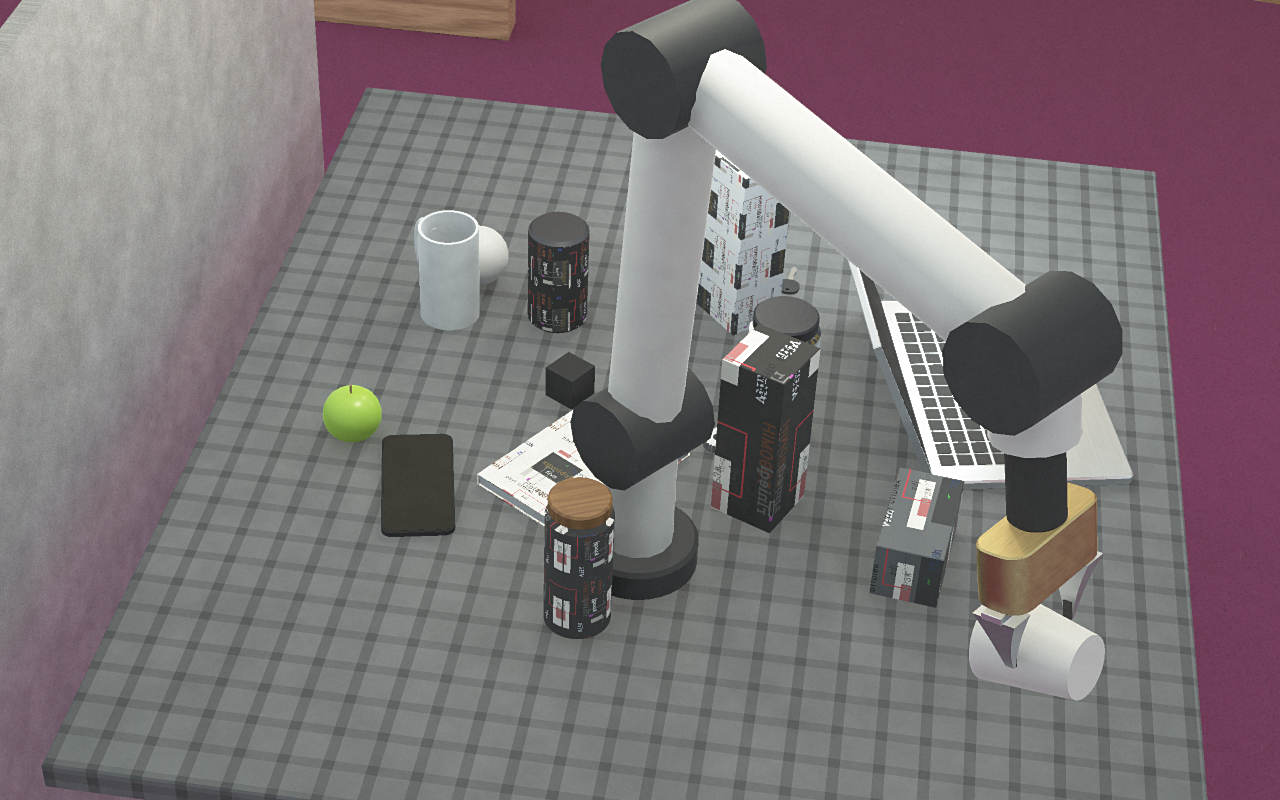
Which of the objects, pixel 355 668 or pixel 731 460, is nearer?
pixel 355 668

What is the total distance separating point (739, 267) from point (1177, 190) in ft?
5.813

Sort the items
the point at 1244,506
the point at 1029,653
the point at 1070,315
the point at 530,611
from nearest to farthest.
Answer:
the point at 1070,315 → the point at 1029,653 → the point at 530,611 → the point at 1244,506

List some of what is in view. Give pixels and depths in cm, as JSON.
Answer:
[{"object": "box", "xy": [764, 427], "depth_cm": 205.9}, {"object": "mug", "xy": [448, 269], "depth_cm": 232.3}]

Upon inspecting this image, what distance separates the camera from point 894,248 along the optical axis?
160.3 centimetres

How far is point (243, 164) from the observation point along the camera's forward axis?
2.495 meters

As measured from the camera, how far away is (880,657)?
2.005 m

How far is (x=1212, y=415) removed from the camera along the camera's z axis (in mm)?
3358

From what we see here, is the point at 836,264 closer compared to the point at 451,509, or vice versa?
the point at 451,509

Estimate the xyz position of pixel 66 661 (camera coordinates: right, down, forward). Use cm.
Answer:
(-55.7, 25.4, 209.3)

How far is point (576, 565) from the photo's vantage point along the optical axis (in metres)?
1.942

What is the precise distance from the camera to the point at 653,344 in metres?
1.881

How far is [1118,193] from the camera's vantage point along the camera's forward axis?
2643 millimetres

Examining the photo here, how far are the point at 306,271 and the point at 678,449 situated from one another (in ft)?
2.177

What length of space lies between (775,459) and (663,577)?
0.522ft

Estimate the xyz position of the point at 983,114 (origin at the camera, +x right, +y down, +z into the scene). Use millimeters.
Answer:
(644, -536, 4043)

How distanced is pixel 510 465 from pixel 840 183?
65.9 cm

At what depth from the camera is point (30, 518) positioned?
1.952 m
